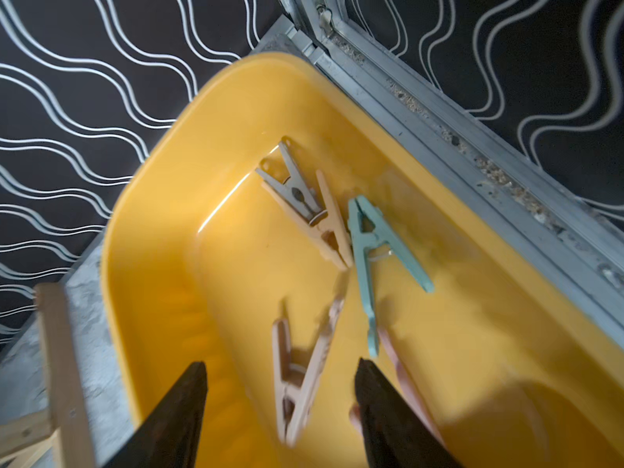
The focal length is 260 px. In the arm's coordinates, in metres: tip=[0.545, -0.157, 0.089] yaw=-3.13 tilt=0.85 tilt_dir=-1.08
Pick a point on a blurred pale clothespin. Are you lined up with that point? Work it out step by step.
Blurred pale clothespin: pixel (315, 367)
Where the gripper would land if it went straight down: (335, 354)
Error right in the picture: about -0.008 m
Error up in the picture: about -0.006 m
Picture right, in the arm's axes = (cos(yaw), sin(yaw)) = (cos(-3.13), sin(-3.13)) = (-1.000, -0.012)
Picture up, in the arm's axes = (-sin(yaw), cos(yaw)) = (0.012, -1.000)
Move = error right * picture right + error up * picture up = -0.008 * (-1.000, -0.012) + (-0.006) * (0.012, -1.000) = (0.008, 0.006) m
Goal = tip + move = (0.545, -0.157) + (0.008, 0.006) = (0.553, -0.151) m
Length of the move = sqrt(0.008^2 + 0.006^2) = 0.010 m
Lined up (within 0.02 m)? 0.010 < 0.02, so yes
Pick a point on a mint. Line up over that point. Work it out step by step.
Mint: pixel (370, 238)
Where the gripper would land if it went straight down: (335, 354)
Error right in the picture: about 0.027 m
Error up in the picture: about 0.056 m
Picture right, in the arm's axes = (cos(yaw), sin(yaw)) = (cos(-3.13), sin(-3.13)) = (-1.000, -0.012)
Picture up, in the arm's axes = (-sin(yaw), cos(yaw)) = (0.012, -1.000)
Move = error right * picture right + error up * picture up = 0.027 * (-1.000, -0.012) + 0.056 * (0.012, -1.000) = (-0.026, -0.056) m
Goal = tip + move = (0.545, -0.157) + (-0.026, -0.056) = (0.519, -0.213) m
Length of the move = sqrt((-0.026)^2 + (-0.056)^2) = 0.062 m
Lined up to begin with (within 0.02 m)? 0.062 >= 0.02, so no
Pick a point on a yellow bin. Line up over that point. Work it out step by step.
Yellow bin: pixel (147, 227)
Where the gripper would land if it went straight down: (335, 354)
Error right in the picture: about -0.115 m
Error up in the picture: about 0.071 m
Picture right, in the arm's axes = (cos(yaw), sin(yaw)) = (cos(-3.13), sin(-3.13)) = (-1.000, -0.012)
Picture up, in the arm's axes = (-sin(yaw), cos(yaw)) = (0.012, -1.000)
Move = error right * picture right + error up * picture up = -0.115 * (-1.000, -0.012) + 0.071 * (0.012, -1.000) = (0.116, -0.070) m
Goal = tip + move = (0.545, -0.157) + (0.116, -0.070) = (0.661, -0.227) m
Length of the move = sqrt(0.116^2 + (-0.070)^2) = 0.135 m
Lined up to begin with (within 0.02 m)? 0.135 >= 0.02, so no
